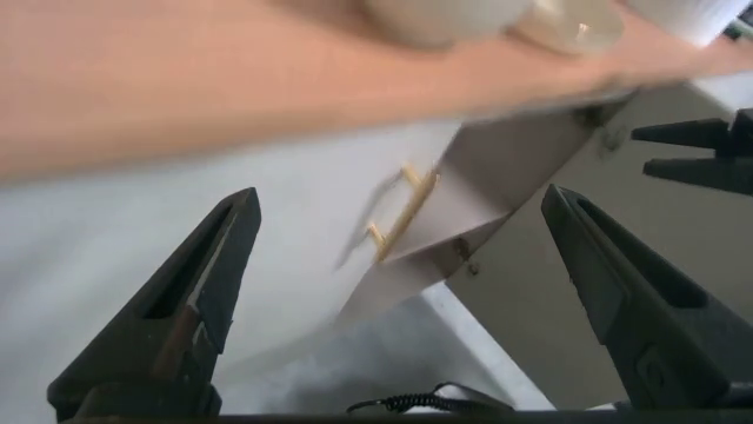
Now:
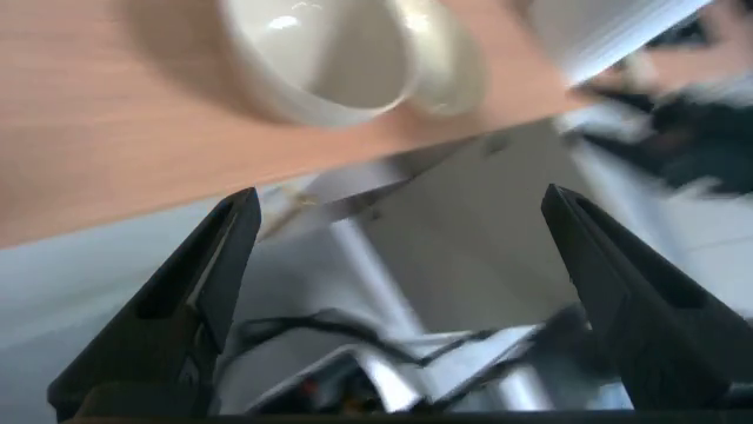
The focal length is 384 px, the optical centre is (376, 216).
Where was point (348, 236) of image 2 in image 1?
[446, 305]
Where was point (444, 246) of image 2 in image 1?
[569, 288]
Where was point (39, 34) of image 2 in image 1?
out of view
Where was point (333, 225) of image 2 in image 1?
[427, 295]
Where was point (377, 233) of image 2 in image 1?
[480, 293]
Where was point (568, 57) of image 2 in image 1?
[684, 18]
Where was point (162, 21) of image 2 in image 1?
out of view
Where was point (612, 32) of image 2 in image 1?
out of view
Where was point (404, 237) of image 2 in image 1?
[514, 289]
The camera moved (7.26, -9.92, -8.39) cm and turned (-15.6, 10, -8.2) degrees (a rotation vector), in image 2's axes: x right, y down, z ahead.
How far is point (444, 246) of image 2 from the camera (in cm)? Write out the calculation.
Same point in image 1: (569, 288)
Lens distortion: small
Corrected for the turn = (569, 288) rotated by (15.6, -10, 8.2) degrees = (484, 201)
Shift in y = 201 - 246 = -45 px
Pixels from centre = 201 - 216 = -15 px
Depth = (focal length · move down - pixels from centre · move ahead) / shift = (384 · (-9.92) - (-15) · (-8.39)) / (-45) = (-3809.28 - 125.85) / (-45) = -3935.13 / (-45) = 87.4 cm
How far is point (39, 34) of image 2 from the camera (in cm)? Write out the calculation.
Same point in image 1: out of view, so can't triangulate
Estimated depth ≈ 22.4 cm
